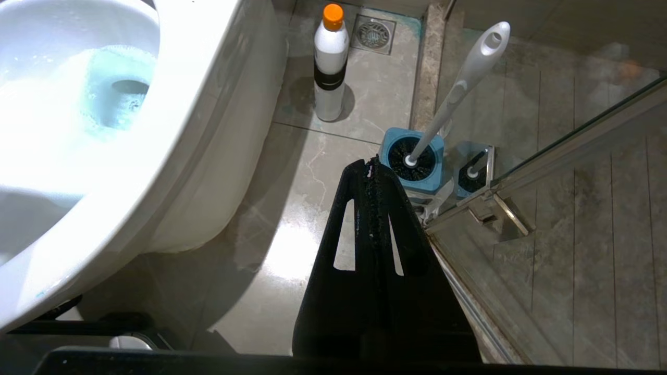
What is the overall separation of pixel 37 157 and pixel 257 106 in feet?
1.117

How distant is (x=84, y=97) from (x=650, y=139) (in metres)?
0.624

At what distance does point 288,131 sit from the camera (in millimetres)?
737

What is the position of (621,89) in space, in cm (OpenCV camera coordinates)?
(18.5, -6.7, 21.3)

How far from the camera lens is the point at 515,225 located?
373 millimetres

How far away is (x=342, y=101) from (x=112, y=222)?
574 millimetres

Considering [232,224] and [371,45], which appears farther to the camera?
[371,45]

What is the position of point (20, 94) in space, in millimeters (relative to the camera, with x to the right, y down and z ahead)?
(-406, -129, 429)

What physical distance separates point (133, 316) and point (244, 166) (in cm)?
33.5

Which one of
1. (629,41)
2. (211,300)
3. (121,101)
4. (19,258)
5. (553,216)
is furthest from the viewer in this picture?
(211,300)

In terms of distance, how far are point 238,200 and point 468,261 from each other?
43.8 centimetres

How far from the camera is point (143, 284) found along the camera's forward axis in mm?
644

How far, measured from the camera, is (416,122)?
0.710 m

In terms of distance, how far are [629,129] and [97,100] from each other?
0.611 m

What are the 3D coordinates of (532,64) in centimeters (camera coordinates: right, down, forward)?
(20.1, -13.1, 33.7)

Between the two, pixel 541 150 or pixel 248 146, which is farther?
pixel 248 146

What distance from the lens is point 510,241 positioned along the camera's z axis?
0.404 meters

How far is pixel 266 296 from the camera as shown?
64.6cm

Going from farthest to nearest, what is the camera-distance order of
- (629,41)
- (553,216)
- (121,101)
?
(121,101) > (553,216) > (629,41)

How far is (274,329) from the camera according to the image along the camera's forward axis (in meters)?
0.632

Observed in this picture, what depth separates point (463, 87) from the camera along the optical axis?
352 millimetres

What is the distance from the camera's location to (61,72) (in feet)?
1.486

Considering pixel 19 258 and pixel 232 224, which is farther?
pixel 232 224
